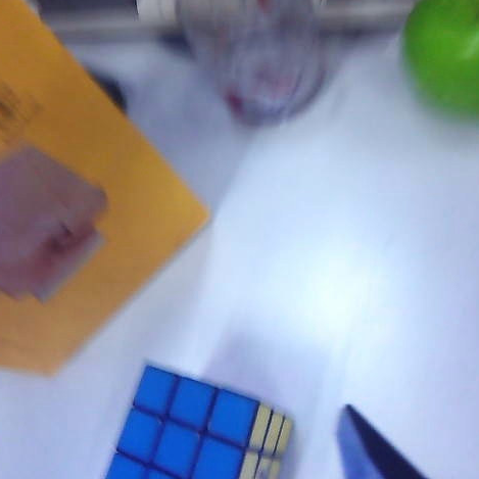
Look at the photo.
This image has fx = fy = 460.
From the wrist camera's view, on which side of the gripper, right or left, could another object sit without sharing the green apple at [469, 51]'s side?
left
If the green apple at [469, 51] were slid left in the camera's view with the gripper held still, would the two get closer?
yes
